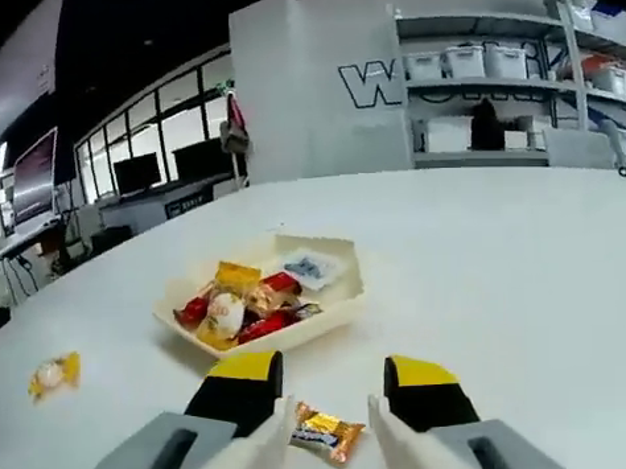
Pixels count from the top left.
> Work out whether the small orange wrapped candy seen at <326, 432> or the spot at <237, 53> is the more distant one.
spot at <237, 53>
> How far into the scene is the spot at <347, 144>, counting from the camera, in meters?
1.19
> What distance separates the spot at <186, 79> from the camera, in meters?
3.37
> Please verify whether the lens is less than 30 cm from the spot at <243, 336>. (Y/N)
Y
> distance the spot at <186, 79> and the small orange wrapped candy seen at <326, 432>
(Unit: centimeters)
446
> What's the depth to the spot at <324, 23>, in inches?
88
